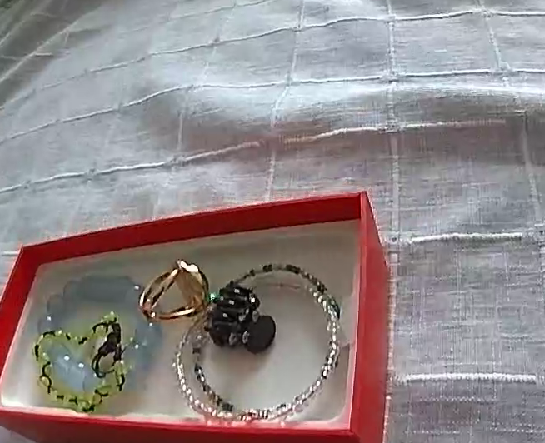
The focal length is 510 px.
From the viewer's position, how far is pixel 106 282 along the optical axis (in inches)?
9.01

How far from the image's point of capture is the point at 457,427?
17.9 centimetres

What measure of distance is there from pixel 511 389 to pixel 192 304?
133 mm

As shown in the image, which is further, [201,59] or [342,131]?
[201,59]

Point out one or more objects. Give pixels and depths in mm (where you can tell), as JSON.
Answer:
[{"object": "green bead bracelet", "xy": [72, 367]}, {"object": "beaded strand", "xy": [264, 346]}, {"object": "red box", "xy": [368, 321], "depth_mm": 166}]

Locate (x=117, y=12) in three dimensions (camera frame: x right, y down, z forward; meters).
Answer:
(-0.168, -0.251, 0.549)

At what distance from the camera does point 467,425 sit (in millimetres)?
178

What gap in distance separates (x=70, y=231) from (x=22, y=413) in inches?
6.59

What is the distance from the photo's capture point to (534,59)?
293 millimetres

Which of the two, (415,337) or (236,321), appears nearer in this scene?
(236,321)

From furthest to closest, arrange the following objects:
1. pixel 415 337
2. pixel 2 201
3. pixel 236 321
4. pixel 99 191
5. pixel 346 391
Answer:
pixel 2 201, pixel 99 191, pixel 415 337, pixel 236 321, pixel 346 391

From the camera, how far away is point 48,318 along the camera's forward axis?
0.757 ft

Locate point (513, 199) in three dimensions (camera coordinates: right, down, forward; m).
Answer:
(0.118, -0.016, 0.234)

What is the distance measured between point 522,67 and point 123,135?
28.4 centimetres

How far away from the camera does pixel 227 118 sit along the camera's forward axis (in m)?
0.329

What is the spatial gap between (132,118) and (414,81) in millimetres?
209

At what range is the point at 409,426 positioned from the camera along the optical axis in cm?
18.6

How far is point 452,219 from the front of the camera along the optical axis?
23.9cm
